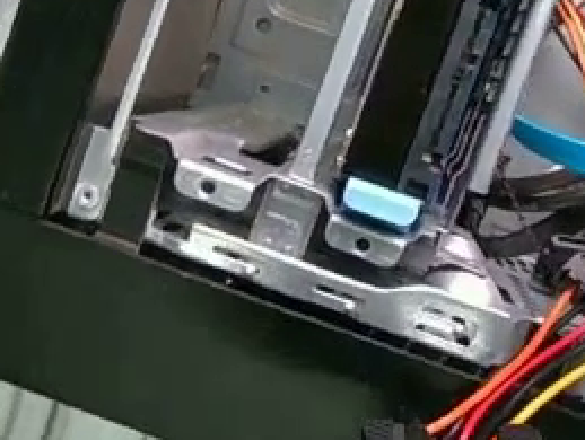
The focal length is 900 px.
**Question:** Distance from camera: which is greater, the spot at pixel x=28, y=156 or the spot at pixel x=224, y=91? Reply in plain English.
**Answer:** Looks like the spot at pixel x=224, y=91.

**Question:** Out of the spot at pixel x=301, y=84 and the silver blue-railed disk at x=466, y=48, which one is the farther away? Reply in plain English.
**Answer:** It's the spot at pixel x=301, y=84.

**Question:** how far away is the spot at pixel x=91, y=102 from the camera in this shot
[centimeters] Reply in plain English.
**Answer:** The depth is 18.8 cm.

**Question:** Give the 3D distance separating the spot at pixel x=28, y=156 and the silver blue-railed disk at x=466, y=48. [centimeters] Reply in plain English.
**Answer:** Looks like 9.6 cm.

